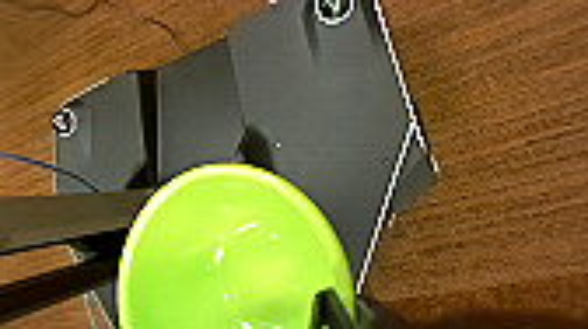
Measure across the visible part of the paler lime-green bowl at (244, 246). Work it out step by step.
Physical size: about 10.0 cm
Edges: (124, 246), (341, 246)
Size in the image = 341 - 124 = 217 px
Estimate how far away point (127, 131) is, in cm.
55.6
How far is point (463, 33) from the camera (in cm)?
62.2
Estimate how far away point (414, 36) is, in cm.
64.0
